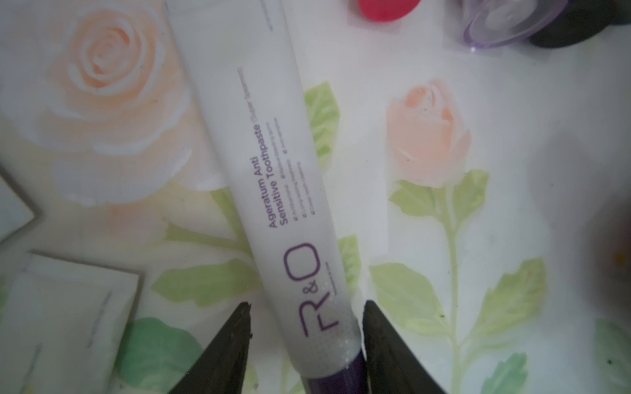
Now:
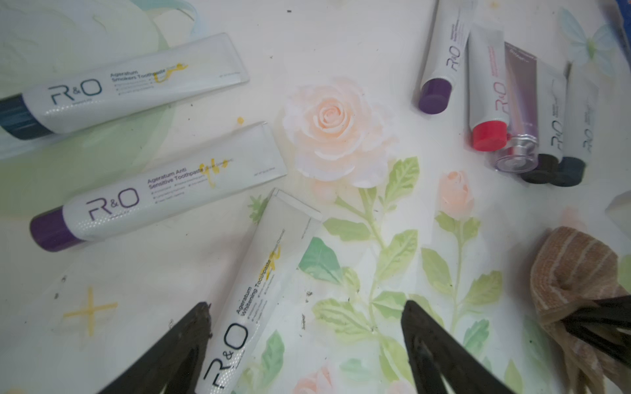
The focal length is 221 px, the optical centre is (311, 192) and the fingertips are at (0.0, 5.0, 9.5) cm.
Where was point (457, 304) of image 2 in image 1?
[460, 345]
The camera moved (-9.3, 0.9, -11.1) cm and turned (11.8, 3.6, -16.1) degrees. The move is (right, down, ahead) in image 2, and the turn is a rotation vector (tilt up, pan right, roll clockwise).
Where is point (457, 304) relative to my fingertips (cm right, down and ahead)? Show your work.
In image 1: (460, 345)
Lens distortion: small
With the camera's turn undone = (460, 345) rotated by (-11.8, -3.6, 16.1) degrees = (407, 460)
Disparity in y = 460 − 304 = 156 px
Pixels from centre = 460 − 192 = 268 px
Depth = (focal length × move down − pixels from centre × move ahead) ÷ disparity = (221 × 0.9 − 268 × (-11.1)) ÷ 156 = (198.9 − (-2974.8)) ÷ 156 = 3173.7 ÷ 156 = 20.3 cm
Right of the camera ≈ 13.5 cm
Down from the camera ≈ 9.7 cm
From the fingertips = (right, down, depth) − fingertips = (13.5, 9.7, 20.3) − (0.0, 5.0, 9.5) = (13.5, 4.7, 10.8) cm
Between the fingers? no
